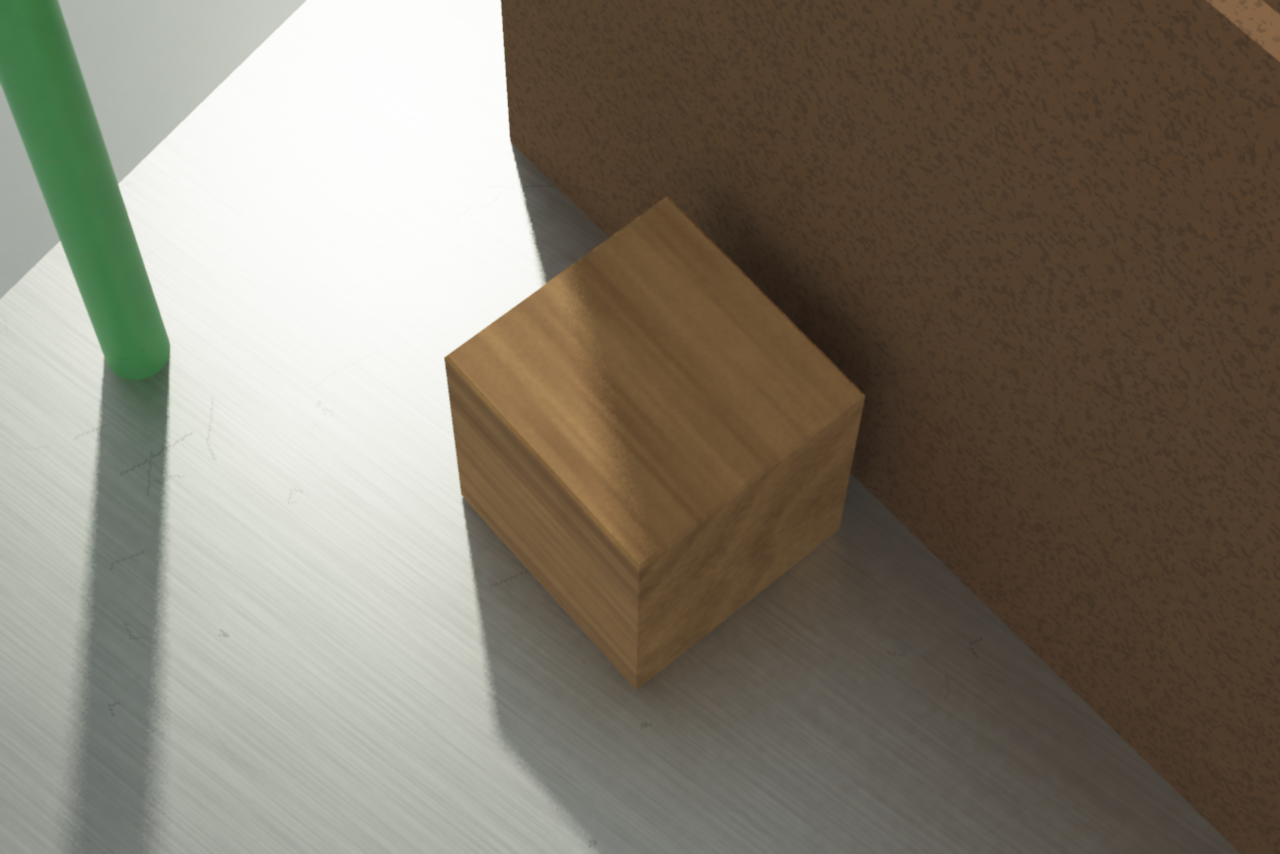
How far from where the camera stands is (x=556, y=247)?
0.453 meters

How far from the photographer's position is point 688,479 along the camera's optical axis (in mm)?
377

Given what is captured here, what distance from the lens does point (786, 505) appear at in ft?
1.304

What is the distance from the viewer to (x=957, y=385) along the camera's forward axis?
378 mm

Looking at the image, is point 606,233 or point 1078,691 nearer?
point 1078,691

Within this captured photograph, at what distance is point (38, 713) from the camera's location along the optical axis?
413mm

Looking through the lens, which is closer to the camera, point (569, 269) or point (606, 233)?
point (569, 269)

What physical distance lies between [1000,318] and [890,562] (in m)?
0.082

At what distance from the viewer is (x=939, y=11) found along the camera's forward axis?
1.033 ft

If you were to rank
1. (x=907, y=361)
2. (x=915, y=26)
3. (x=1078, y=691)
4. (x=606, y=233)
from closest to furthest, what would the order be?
(x=915, y=26)
(x=907, y=361)
(x=1078, y=691)
(x=606, y=233)

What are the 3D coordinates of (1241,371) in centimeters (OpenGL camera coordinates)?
(7.3, 0.7, -31.2)

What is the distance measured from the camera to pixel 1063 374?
0.350 m

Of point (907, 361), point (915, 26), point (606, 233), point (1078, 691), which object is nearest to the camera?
point (915, 26)

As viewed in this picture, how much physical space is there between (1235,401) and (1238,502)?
2.1 cm

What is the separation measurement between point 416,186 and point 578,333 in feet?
0.269

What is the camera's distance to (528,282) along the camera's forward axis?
44.9 cm

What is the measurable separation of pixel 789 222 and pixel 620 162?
0.048 metres

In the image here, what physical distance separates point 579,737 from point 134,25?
162mm

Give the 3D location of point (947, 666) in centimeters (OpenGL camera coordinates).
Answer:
(5.0, -3.9, -41.8)

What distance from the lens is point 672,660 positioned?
417 mm

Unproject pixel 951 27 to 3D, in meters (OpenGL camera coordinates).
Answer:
(0.038, 0.049, -0.315)

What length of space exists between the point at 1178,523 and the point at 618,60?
0.382ft

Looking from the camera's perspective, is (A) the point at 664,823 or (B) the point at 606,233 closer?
(A) the point at 664,823
